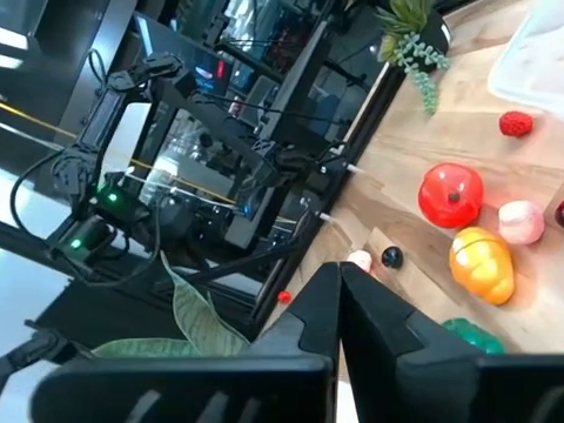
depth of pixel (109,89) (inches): 25
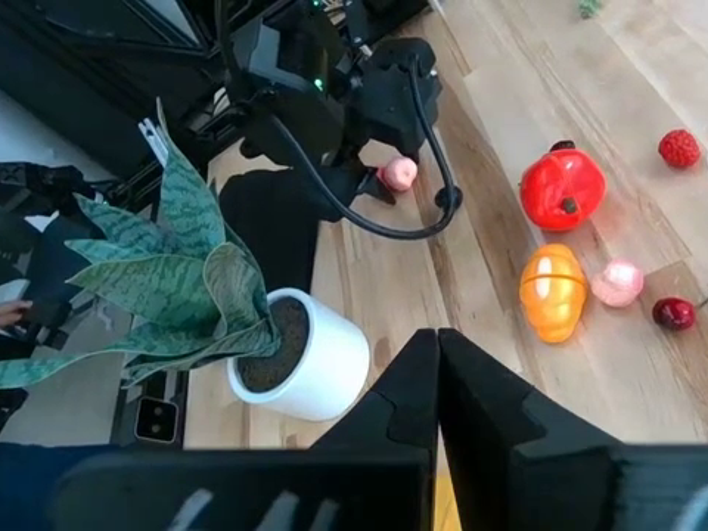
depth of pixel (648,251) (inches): 12
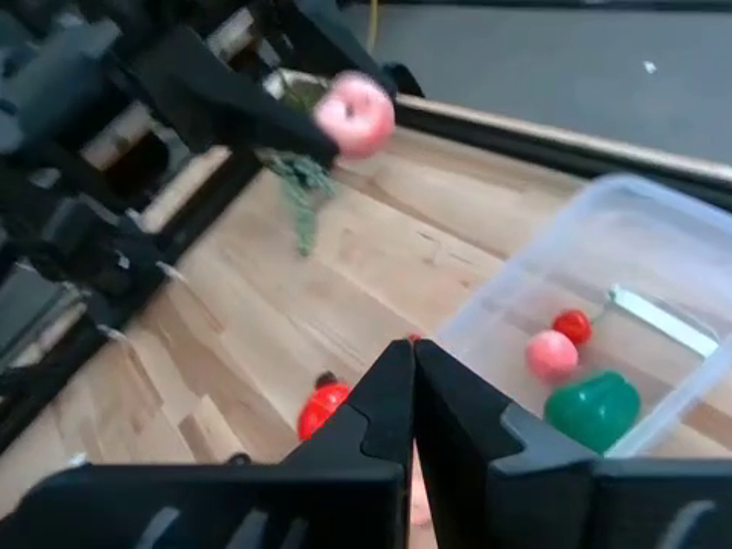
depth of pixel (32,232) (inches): 21
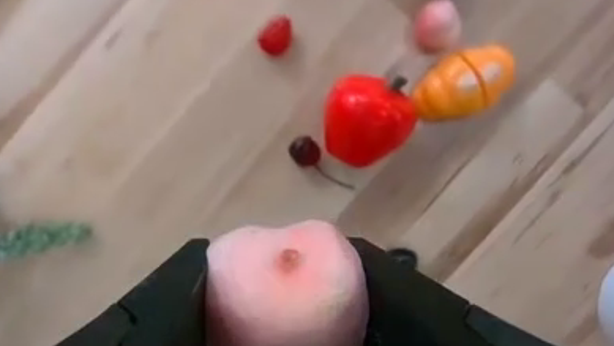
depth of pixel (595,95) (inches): 15
